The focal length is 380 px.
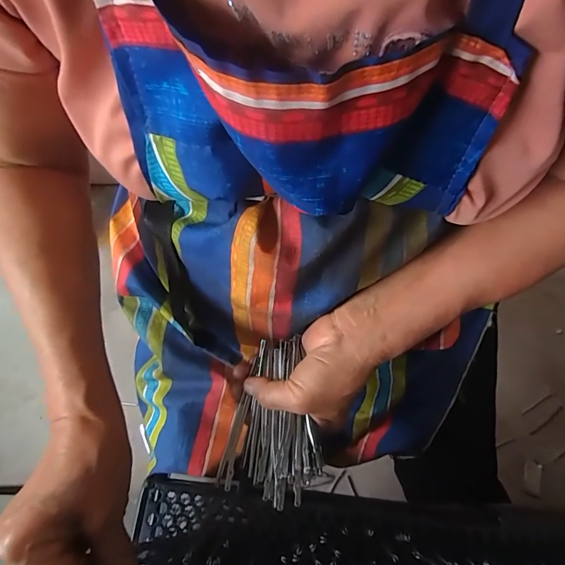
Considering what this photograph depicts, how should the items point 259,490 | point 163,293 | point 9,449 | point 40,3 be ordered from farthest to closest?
point 9,449 > point 163,293 > point 259,490 > point 40,3

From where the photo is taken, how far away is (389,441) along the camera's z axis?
46.3 centimetres

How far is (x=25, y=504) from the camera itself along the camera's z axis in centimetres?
22.4

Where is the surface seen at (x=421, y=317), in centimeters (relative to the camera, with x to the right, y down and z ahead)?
(10.1, 2.6, 27.6)

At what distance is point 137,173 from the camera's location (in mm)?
244

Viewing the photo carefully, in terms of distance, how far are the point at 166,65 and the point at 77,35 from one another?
47mm

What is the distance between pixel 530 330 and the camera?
3.050 feet

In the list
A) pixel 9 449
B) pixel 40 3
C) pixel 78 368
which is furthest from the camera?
pixel 9 449

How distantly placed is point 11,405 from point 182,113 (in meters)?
1.04

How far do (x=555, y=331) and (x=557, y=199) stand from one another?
818 millimetres

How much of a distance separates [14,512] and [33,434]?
0.85 metres

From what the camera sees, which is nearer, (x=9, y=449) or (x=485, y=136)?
(x=485, y=136)

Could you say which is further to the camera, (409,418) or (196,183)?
(409,418)

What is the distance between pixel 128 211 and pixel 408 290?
0.31 m

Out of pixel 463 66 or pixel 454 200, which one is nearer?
pixel 463 66

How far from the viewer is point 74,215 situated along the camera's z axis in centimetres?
32.2

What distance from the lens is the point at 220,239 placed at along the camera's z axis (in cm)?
27.7

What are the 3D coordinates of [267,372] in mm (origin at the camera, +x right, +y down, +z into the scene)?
(-13, 77, 320)

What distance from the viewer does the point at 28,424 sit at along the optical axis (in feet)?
3.02

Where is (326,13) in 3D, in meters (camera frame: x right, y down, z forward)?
(0.017, -0.100, 0.148)

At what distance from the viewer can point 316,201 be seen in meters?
0.18

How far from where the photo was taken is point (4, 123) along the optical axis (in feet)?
0.84

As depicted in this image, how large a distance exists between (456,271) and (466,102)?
0.445 ft
